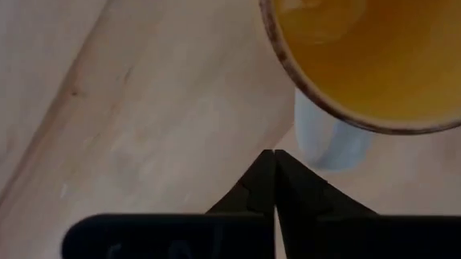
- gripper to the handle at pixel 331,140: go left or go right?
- right
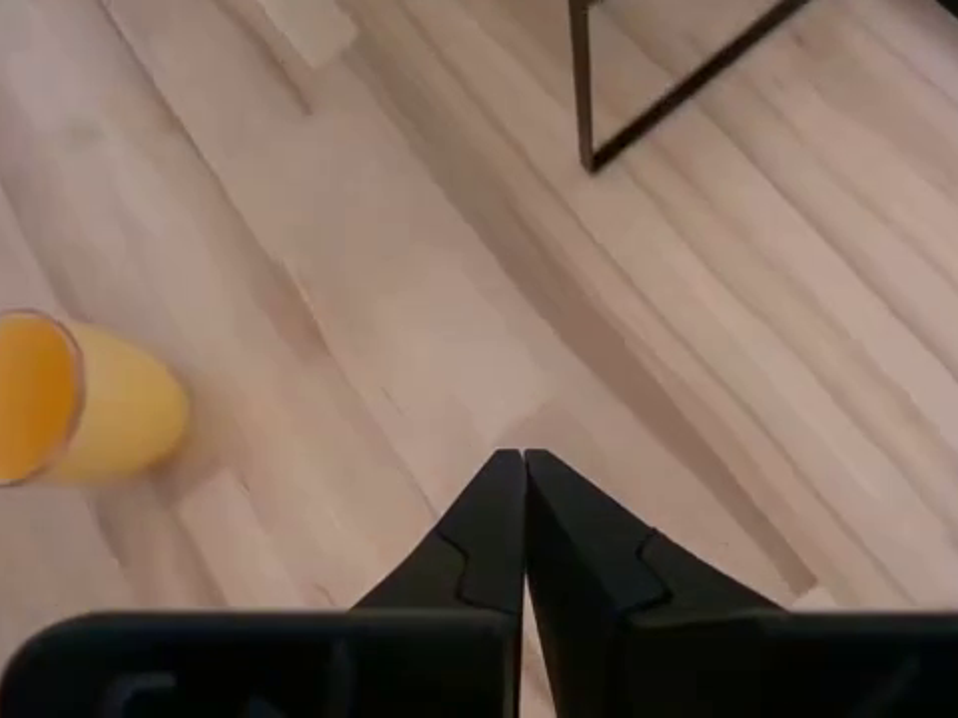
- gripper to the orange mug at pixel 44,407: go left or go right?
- left
